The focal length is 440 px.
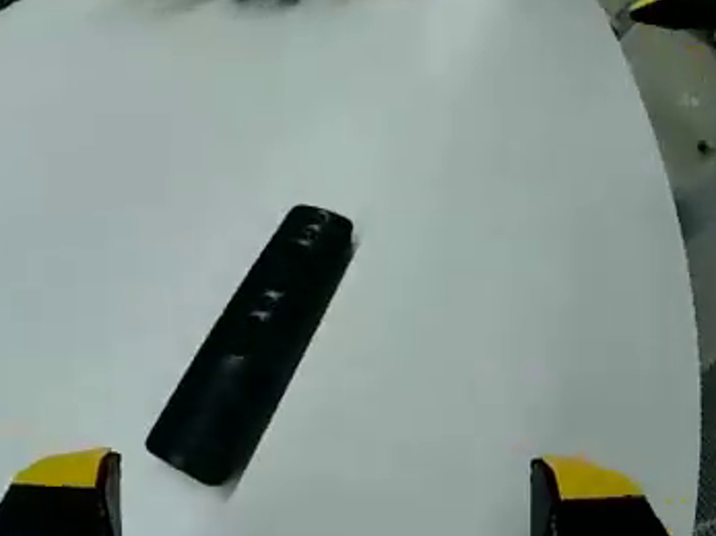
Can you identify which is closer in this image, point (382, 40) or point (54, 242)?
point (54, 242)

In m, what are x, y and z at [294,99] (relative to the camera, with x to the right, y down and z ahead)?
(-0.051, -0.136, 0.333)

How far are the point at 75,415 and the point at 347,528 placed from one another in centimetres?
14.1

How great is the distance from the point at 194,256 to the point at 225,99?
0.533 ft

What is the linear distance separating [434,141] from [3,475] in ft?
1.151

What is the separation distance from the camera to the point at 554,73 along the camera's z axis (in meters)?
0.404

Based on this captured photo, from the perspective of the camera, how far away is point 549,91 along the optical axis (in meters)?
0.378

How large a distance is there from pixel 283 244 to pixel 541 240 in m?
0.160

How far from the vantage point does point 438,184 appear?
285 mm

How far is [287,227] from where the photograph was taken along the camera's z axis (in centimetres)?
23.2

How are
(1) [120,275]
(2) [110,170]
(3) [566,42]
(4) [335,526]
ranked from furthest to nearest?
(3) [566,42]
(2) [110,170]
(1) [120,275]
(4) [335,526]

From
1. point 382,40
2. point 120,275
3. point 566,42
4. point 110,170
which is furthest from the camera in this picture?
point 566,42

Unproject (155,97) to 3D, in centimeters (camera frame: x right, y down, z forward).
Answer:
(-17.5, -14.7, 32.9)

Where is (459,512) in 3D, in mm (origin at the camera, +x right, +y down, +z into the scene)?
(46, 108, 168)

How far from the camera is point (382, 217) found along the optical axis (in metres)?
0.264

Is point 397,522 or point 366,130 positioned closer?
point 397,522

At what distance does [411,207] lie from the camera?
27.1 centimetres

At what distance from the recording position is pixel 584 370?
0.210m

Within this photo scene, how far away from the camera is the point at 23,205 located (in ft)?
0.821

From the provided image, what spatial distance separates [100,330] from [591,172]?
0.357 m

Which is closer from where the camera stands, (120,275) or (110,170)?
(120,275)

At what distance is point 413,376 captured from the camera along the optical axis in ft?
0.674

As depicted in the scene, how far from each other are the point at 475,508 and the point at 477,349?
3.18 inches
